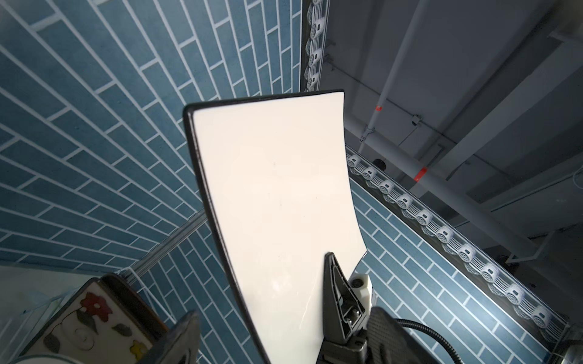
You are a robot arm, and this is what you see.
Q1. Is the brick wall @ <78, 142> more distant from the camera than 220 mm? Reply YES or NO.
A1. YES

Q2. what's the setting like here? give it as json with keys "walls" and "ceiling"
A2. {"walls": "blue brick-style tiles with pale grout", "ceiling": "grey with exposed pipes"}

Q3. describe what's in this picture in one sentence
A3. a gripper is holding up a white plate with a black rim in front of blue tiled walls, with a flower-decorated item at the lower left and a grey ceiling with pipes overhead.

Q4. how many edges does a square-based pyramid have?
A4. eight edges

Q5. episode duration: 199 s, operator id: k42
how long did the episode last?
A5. 199 seconds

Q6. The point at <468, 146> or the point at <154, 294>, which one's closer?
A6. The point at <154, 294>

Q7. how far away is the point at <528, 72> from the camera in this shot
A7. 1709 mm

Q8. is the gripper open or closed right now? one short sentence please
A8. it's closed on the edge of something.

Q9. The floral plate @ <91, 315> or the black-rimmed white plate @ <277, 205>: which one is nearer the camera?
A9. The black-rimmed white plate

